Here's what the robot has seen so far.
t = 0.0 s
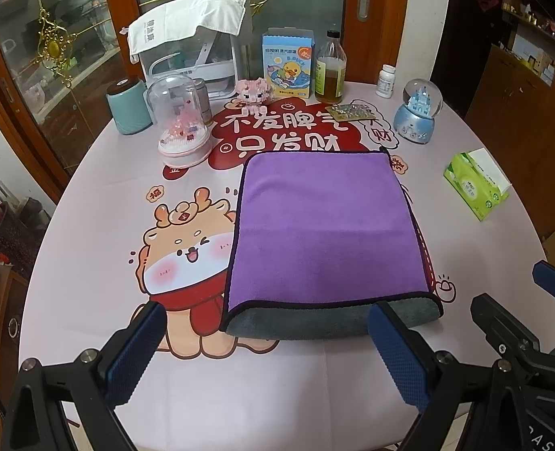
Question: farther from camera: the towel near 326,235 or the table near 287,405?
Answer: towel

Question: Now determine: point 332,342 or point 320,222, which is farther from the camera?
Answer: point 320,222

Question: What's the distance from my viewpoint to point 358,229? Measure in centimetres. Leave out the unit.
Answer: 36.2

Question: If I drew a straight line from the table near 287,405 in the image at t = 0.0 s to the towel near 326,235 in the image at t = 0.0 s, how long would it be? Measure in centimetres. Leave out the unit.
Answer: 23.6

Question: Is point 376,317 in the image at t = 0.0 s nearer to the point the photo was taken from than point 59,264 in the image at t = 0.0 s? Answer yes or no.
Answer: yes

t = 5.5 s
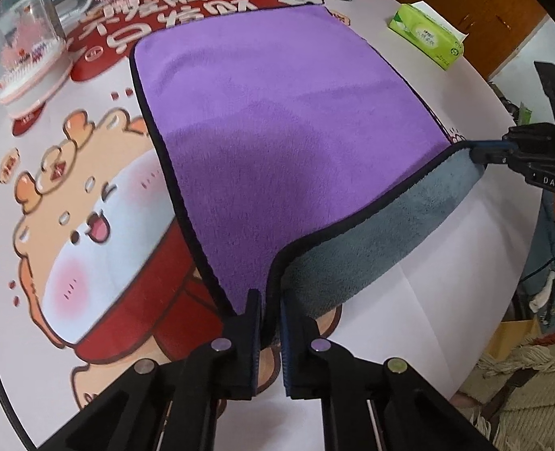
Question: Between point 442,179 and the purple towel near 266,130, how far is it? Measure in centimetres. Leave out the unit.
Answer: 15.9

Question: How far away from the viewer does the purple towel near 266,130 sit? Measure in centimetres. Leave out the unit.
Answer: 17.5

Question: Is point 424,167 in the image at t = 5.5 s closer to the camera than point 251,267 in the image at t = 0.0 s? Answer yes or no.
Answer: yes

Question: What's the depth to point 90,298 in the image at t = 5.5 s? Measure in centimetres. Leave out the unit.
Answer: 12.2

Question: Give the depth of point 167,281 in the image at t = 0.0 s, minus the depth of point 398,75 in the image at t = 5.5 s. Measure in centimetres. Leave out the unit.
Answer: 7.2

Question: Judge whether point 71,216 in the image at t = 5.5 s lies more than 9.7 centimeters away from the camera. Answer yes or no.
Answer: yes

